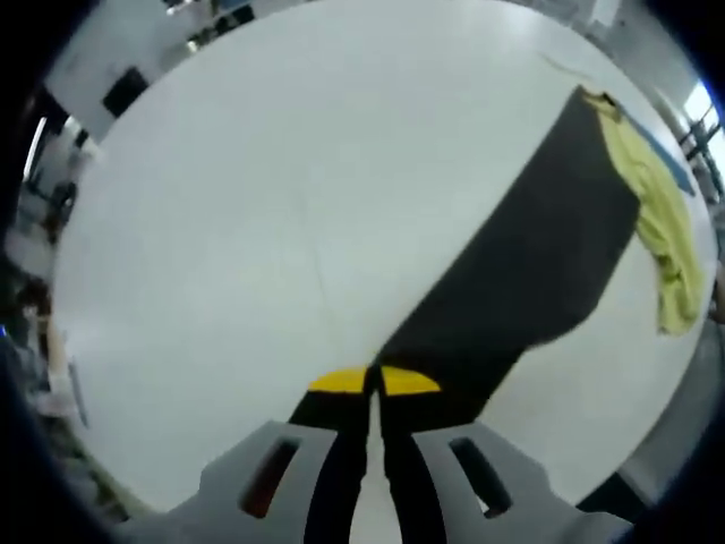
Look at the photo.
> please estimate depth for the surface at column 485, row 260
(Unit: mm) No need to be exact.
Around 147 mm.
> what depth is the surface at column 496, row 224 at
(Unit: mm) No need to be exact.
It's 152 mm away.
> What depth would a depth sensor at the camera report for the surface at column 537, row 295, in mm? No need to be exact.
It's about 138 mm away.
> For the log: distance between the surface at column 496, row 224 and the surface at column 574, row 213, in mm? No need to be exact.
Best guess: 88 mm.
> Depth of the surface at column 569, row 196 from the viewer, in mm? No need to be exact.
Approximately 152 mm.
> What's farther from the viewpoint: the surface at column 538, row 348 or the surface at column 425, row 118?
The surface at column 425, row 118 is further away.
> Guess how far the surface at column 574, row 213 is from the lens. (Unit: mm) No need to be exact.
About 148 mm from the camera.
